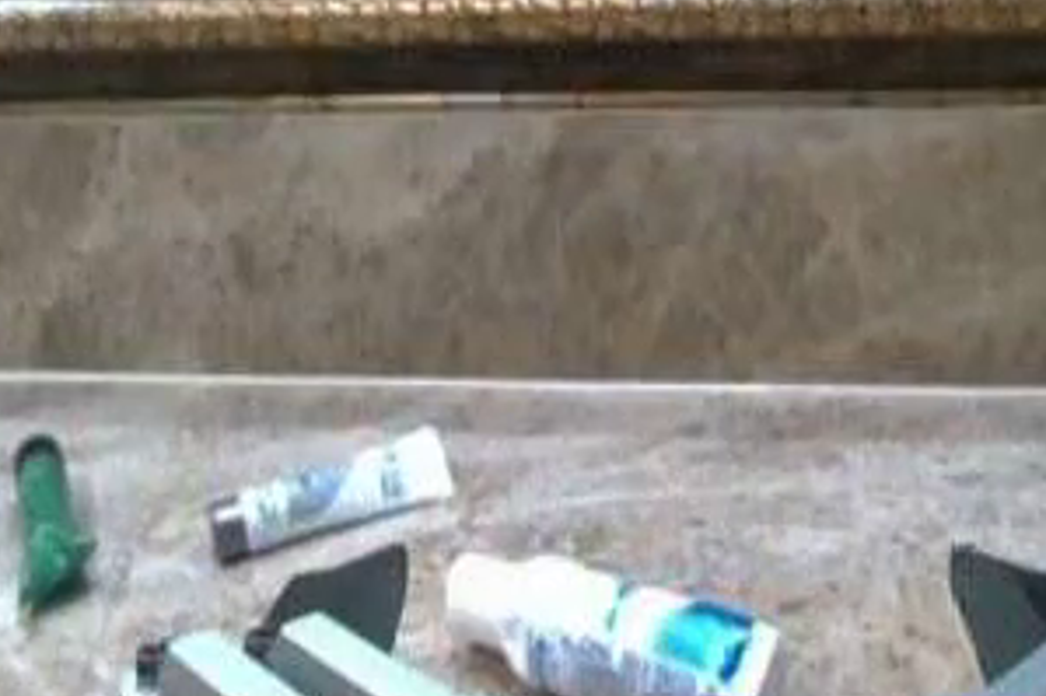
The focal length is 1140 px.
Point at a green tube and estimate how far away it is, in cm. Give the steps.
Location: (57, 547)
Edges: (52, 438), (56, 599)
Apparent size = sqrt((56 - 52)**2 + (599 - 438)**2) = 161 px
Real size ~ 8.0 cm
Distance from the camera = focal length * real size / apparent size = 1140 * 8.0 / 161 = 56.6 cm
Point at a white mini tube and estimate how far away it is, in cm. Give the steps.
Location: (397, 477)
Edges: (211, 531), (446, 460)
Apparent size = sqrt((446 - 211)**2 + (531 - 460)**2) = 245 px
Real size ~ 11.6 cm
Distance from the camera = focal length * real size / apparent size = 1140 * 11.6 / 245 = 54.0 cm
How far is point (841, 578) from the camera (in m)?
0.511
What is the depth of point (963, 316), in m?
0.636
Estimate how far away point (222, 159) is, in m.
0.663
